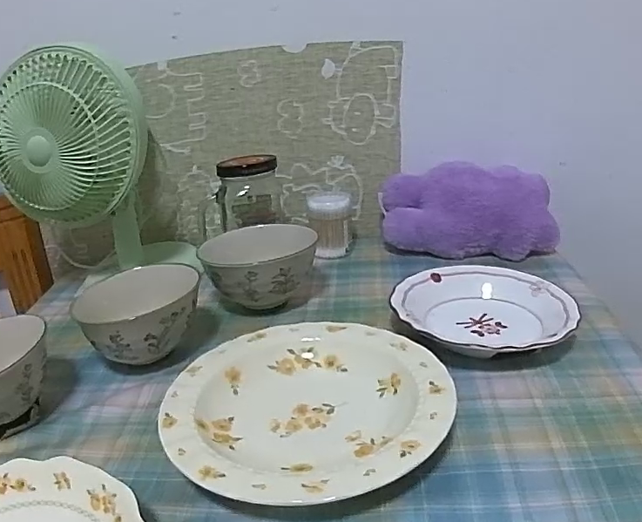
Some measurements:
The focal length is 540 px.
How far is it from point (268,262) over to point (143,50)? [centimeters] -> Roughly 41.5 centimeters.
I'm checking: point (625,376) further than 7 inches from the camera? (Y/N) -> Y
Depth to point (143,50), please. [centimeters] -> The camera is 69.2 centimeters from point (143,50).
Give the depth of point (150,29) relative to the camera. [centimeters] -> It's about 68.1 centimeters away.
